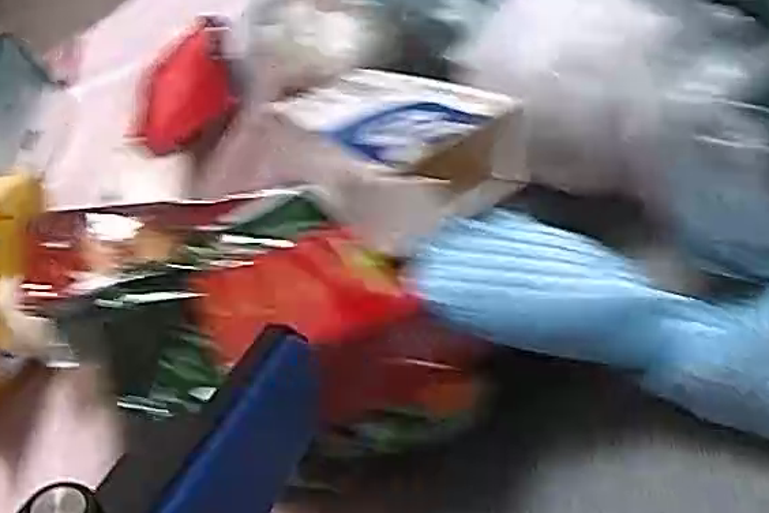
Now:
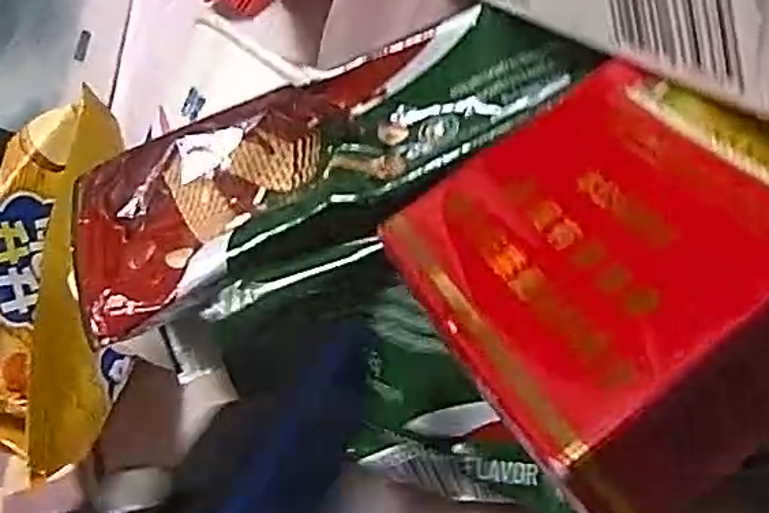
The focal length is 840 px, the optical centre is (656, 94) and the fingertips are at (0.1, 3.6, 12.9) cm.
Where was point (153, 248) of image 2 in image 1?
[65, 268]
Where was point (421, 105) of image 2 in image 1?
[238, 234]
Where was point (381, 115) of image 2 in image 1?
[215, 234]
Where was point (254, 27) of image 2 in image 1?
[162, 162]
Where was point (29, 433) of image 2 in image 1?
out of view
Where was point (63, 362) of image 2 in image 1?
out of view
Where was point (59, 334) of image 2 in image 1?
out of view
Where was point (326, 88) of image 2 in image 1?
[193, 208]
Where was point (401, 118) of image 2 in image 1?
[225, 237]
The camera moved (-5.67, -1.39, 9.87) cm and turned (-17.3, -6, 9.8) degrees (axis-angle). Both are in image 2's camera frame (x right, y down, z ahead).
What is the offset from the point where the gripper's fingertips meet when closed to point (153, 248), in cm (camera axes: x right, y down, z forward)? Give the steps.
Match in image 1: (65, 268)
Lens distortion: too large to triangulate
Depth ≈ 13.5 cm
Right of the camera ≈ -9.4 cm
Down from the camera ≈ 2.9 cm
From the fingertips = (right, down, depth) - fingertips = (-9.4, 2.9, 13.5) - (0.1, 3.6, 12.9) = (-9.5, -0.7, 0.6) cm
Between the fingers? no
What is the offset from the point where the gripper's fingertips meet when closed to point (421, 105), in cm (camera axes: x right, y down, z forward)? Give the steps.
Match in image 1: (238, 234)
Lens distortion: too large to triangulate
Depth ≈ 15.0 cm
Right of the camera = (x - centre x) * depth / focal length = (421 - 656) * 15.0 / 840 = -4.2 cm
Down from the camera = (y - centre y) * depth / focal length = (105 - 94) * 15.0 / 840 = 0.2 cm
From the fingertips = (right, down, depth) - fingertips = (-4.2, 0.2, 15.0) - (0.1, 3.6, 12.9) = (-4.3, -3.4, 2.1) cm
Between the fingers? no
